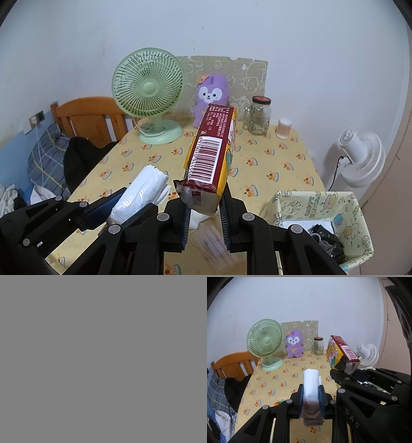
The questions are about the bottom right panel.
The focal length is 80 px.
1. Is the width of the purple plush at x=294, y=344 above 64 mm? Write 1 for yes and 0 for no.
1
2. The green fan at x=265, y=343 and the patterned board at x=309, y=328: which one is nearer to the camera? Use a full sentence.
Comparing the green fan at x=265, y=343 with the patterned board at x=309, y=328, the nearer to the camera is the green fan.
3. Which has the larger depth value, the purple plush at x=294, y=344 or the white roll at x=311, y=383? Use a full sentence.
Between the purple plush at x=294, y=344 and the white roll at x=311, y=383, the one lying at greater depth is the purple plush.
